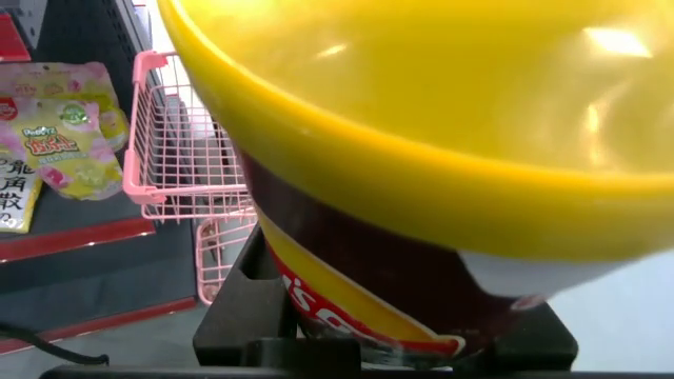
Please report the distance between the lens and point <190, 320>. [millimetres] Roughly 1007mm.
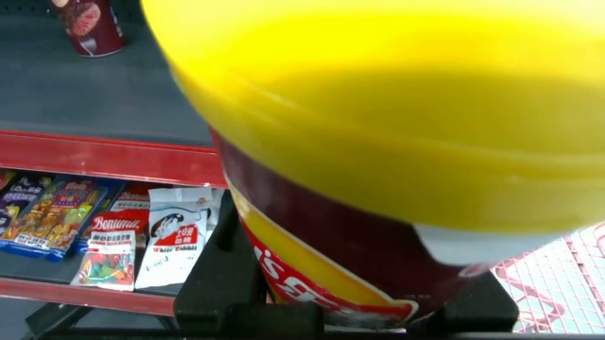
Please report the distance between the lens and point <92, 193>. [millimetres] Roughly 739mm.
